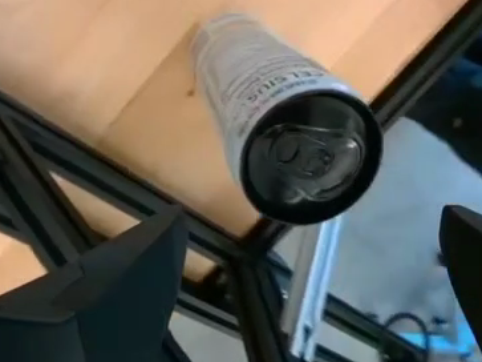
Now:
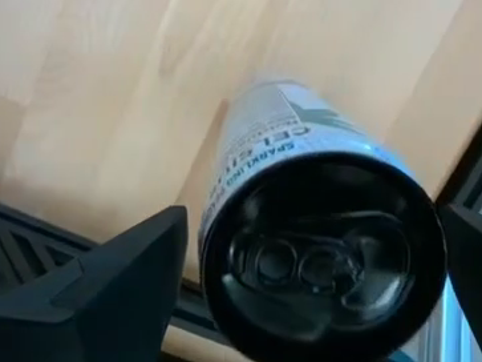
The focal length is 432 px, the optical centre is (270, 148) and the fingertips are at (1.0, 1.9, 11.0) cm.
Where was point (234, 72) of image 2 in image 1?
[211, 1]
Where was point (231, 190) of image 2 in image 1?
[276, 100]
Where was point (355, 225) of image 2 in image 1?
[335, 137]
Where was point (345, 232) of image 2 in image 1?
[329, 140]
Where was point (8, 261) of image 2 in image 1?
out of view
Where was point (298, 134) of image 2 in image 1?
[317, 75]
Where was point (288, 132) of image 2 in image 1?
[309, 72]
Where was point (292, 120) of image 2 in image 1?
[304, 63]
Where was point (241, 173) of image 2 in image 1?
[281, 91]
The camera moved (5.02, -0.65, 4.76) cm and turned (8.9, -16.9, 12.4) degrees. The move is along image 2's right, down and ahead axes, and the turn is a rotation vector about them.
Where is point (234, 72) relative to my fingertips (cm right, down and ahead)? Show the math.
Same point in image 1: (211, 1)
Lens distortion: small
With the camera's turn undone = (211, 1) rotated by (-8.9, 16.9, -12.4) degrees = (316, 75)
Disparity in x = 316 - 234 = 82 px
Pixels from centre = 316 - 270 = 46 px
Depth = (focal length * move right - pixels from centre * move ahead) / disparity = (432 * 5.02 - 46 * 4.76) / 82 = (2168.64 - 218.96) / 82 = 1949.68 / 82 = 23.8 cm
Right of the camera = (x - centre x) * depth / focal length = (234 - 270) * 23.8 / 432 = -2.0 cm
Down from the camera = (y - centre y) * depth / focal length = (72 - 148) * 23.8 / 432 = -4.2 cm
From the fingertips = (right, down, depth) - fingertips = (-2.0, -4.2, 23.8) - (1.0, 1.9, 11.0) = (-3.0, -6.1, 12.8) cm
Between the fingers? no
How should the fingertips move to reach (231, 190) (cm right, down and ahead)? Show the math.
Same point in image 1: (276, 100)
Lens distortion: small
With the camera's turn undone = (276, 100) rotated by (-8.9, 16.9, -12.4) degrees = (403, 152)
Disparity in x = 403 - 231 = 172 px
Pixels from centre = 403 - 270 = 133 px
Depth = (focal length * move right - pixels from centre * move ahead) / disparity = (432 * 5.02 - 133 * 4.76) / 172 = (2168.64 - 633.08) / 172 = 1535.56 / 172 = 8.9 cm
Right of the camera = (x - centre x) * depth / focal length = (231 - 270) * 8.9 / 432 = -0.8 cm
Down from the camera = (y - centre y) * depth / focal length = (190 - 148) * 8.9 / 432 = 0.9 cm
From the fingertips = (right, down, depth) - fingertips = (-0.8, 0.9, 8.9) - (1.0, 1.9, 11.0) = (-1.8, -1.0, -2.1) cm
Between the fingers? maybe
